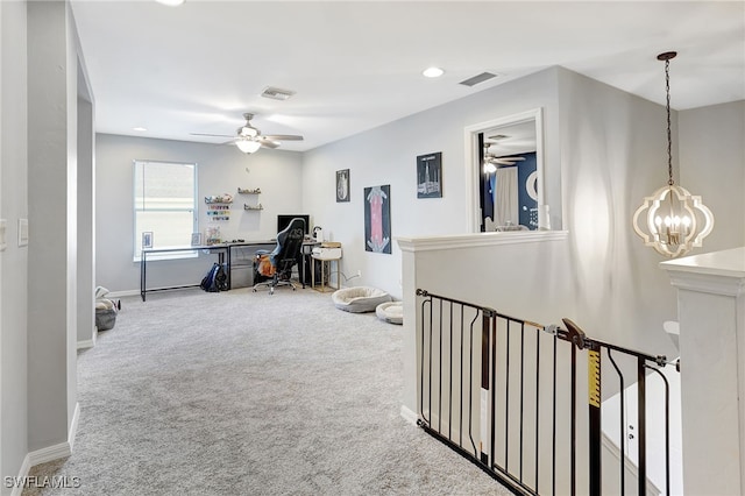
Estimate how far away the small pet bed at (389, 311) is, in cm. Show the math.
Endpoints: (375, 313), (403, 313)
Actual span: about 33.4 cm
Apparent span = 403 - 375 = 28 px
Focal length: about 400 px
Depth = focal length * actual span / apparent span = 400 * 33.4 / 28 = 477.1 cm
